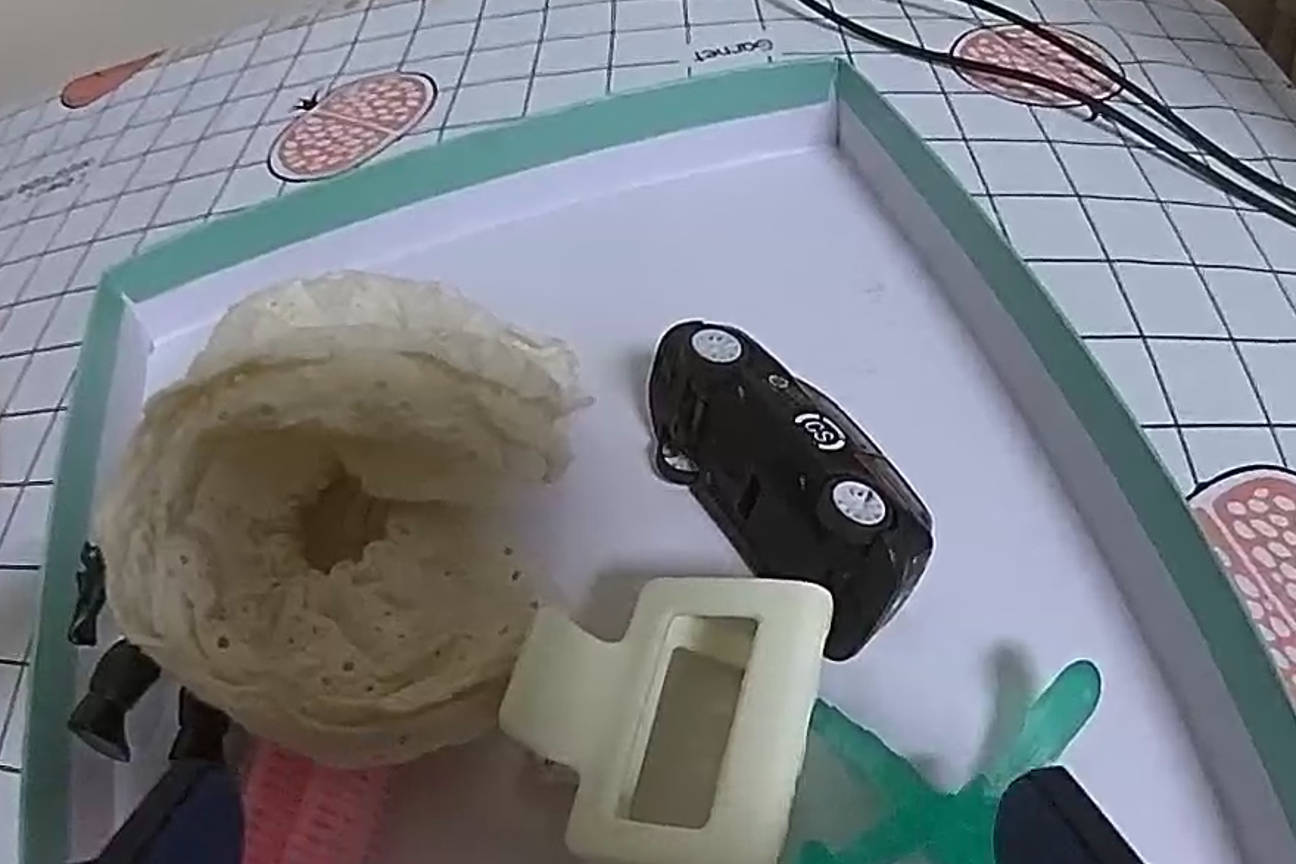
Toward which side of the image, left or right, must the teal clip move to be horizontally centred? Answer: left
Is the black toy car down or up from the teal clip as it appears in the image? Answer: up
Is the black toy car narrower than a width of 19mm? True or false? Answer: false
